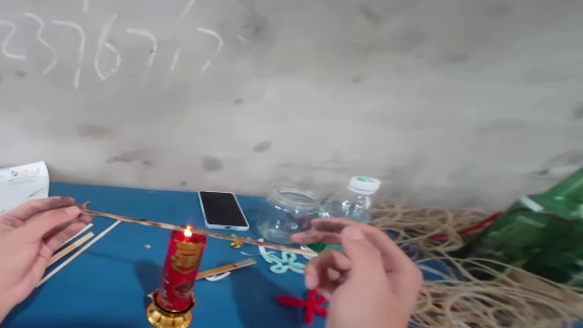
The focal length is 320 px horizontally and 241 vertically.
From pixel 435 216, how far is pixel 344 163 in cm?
20.6

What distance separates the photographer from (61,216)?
0.242m

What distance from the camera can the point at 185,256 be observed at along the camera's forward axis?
11.03 inches

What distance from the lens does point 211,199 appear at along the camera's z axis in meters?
0.691

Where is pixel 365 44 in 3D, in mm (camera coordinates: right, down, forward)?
(107, -262, 683)

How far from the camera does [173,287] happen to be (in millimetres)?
298

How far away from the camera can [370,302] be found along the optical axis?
0.265 meters

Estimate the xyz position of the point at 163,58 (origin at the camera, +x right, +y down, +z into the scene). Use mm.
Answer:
(-221, -263, 580)

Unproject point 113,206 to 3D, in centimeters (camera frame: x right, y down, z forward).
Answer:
(-33.5, 11.0, 57.1)

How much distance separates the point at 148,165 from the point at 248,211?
0.259 metres

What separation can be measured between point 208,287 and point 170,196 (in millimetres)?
323

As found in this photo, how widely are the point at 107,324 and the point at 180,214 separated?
318mm

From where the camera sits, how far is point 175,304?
0.311 meters

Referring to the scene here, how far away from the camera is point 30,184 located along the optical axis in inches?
20.54

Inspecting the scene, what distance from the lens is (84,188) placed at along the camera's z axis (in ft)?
2.055

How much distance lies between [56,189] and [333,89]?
2.073ft

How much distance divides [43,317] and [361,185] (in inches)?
18.20

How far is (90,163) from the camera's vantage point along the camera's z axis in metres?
0.629
